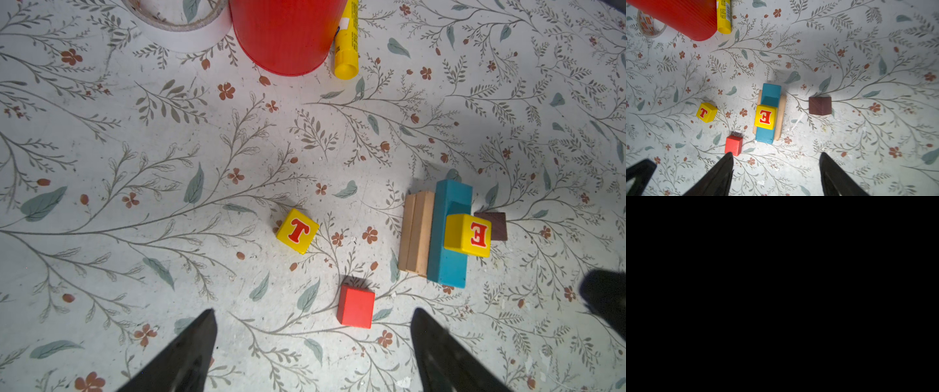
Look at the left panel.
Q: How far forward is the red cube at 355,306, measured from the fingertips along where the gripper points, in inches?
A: 3.0 inches
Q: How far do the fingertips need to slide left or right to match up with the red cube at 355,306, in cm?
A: right by 4.1 centimetres
